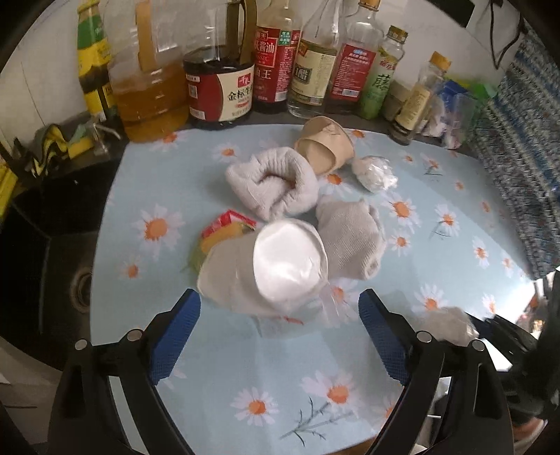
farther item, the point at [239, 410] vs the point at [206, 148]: The point at [206, 148].
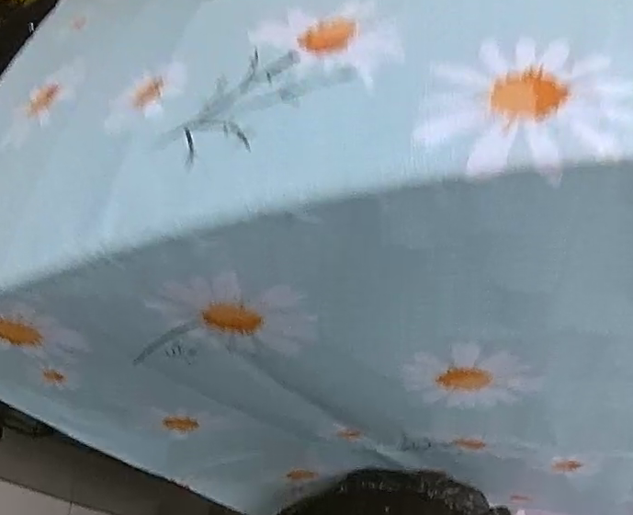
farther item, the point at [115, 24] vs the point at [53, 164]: The point at [115, 24].
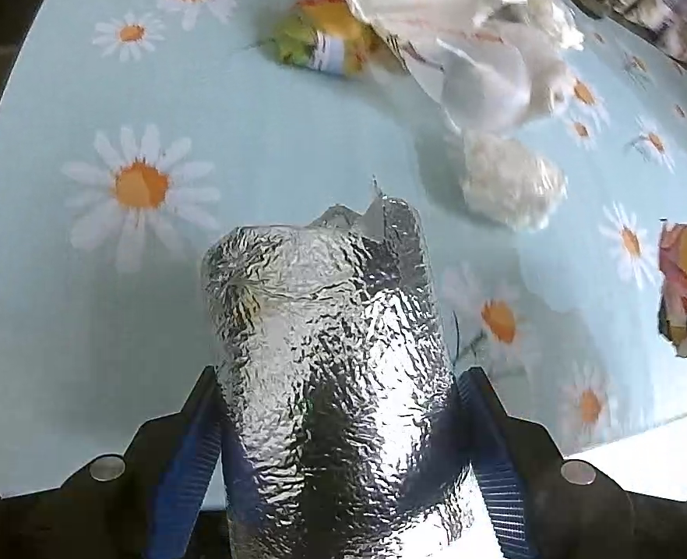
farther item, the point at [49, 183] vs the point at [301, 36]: The point at [301, 36].
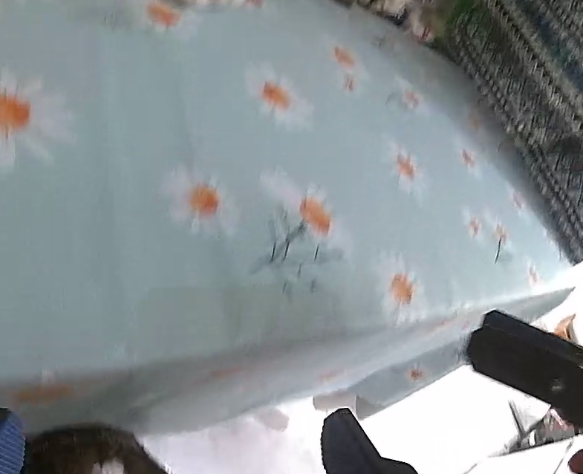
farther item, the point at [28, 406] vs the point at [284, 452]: The point at [284, 452].
